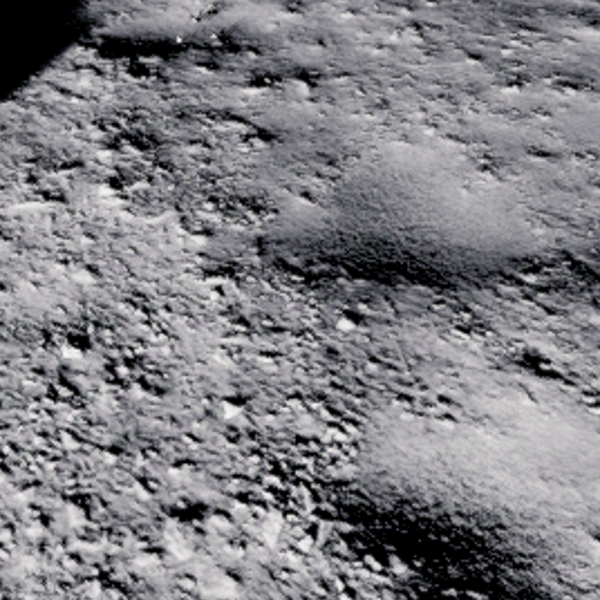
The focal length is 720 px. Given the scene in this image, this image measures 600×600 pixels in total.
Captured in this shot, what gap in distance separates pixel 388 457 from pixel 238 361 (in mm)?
591

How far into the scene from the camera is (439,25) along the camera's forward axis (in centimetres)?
416

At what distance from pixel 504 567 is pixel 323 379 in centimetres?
75

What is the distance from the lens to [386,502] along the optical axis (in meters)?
2.10

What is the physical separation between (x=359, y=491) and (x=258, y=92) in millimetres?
2271

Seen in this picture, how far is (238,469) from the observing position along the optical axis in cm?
217

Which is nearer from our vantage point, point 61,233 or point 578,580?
point 578,580

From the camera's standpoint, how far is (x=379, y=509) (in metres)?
2.08

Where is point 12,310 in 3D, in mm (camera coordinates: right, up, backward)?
(-1070, -29, -2623)

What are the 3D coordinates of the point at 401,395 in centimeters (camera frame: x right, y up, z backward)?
(32, -29, -233)

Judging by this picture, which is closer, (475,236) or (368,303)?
(368,303)

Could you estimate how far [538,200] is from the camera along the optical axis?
9.84ft

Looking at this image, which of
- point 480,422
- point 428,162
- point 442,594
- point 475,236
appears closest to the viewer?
point 442,594

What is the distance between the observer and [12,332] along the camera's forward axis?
2.55m

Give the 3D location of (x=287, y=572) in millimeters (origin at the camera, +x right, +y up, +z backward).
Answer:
(-37, -711, -1974)

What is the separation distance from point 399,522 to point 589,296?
1.13m

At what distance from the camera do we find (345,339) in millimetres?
2487

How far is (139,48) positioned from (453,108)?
1.86 metres

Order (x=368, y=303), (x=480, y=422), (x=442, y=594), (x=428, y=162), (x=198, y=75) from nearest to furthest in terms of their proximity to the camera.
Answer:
1. (x=442, y=594)
2. (x=480, y=422)
3. (x=368, y=303)
4. (x=428, y=162)
5. (x=198, y=75)

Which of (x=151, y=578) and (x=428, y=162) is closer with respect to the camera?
(x=151, y=578)

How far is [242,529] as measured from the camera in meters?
2.05

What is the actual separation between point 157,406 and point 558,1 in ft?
11.9

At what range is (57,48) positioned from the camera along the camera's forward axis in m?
4.07
